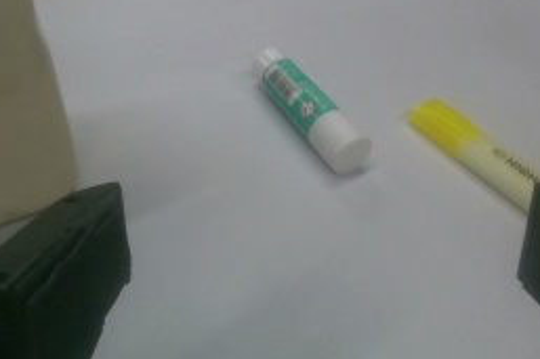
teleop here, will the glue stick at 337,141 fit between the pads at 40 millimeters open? yes
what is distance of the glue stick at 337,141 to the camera about 243 millimeters
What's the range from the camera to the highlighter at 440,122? about 275 millimeters
